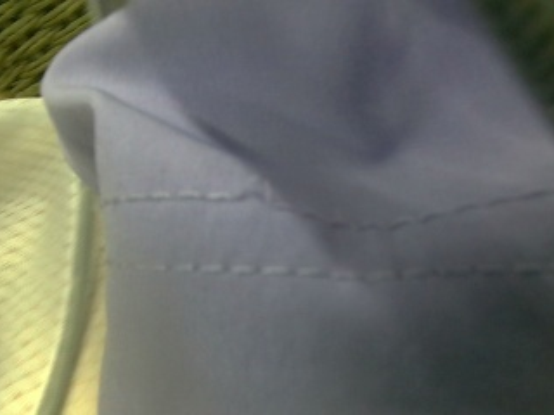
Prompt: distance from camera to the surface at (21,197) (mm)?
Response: approximately 185 mm

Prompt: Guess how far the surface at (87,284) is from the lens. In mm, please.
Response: approximately 149 mm

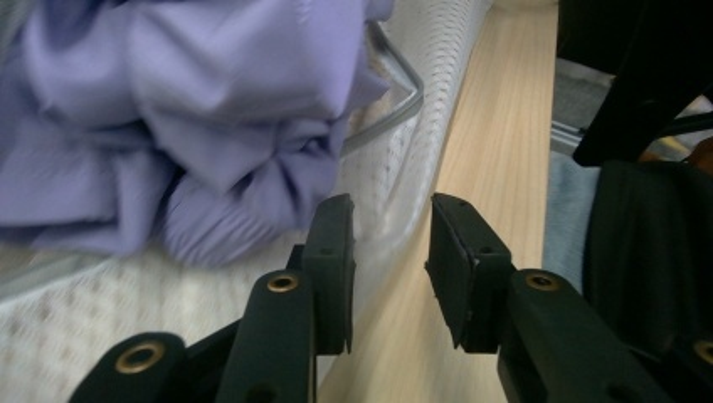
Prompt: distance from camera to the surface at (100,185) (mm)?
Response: approximately 114 mm

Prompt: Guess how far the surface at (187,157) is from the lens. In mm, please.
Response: approximately 90 mm

